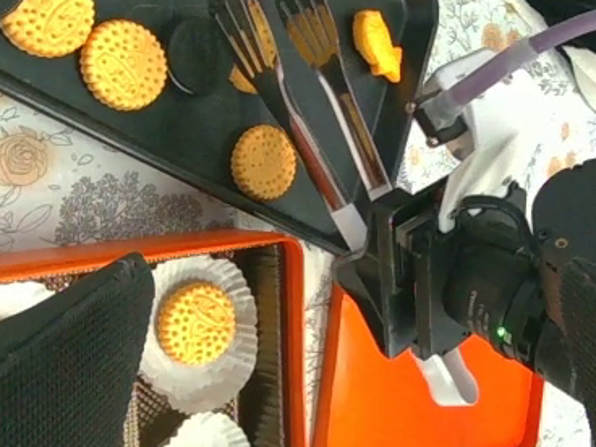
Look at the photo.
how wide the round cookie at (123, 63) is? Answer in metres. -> 0.046 metres
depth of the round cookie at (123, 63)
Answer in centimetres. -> 37.3 centimetres
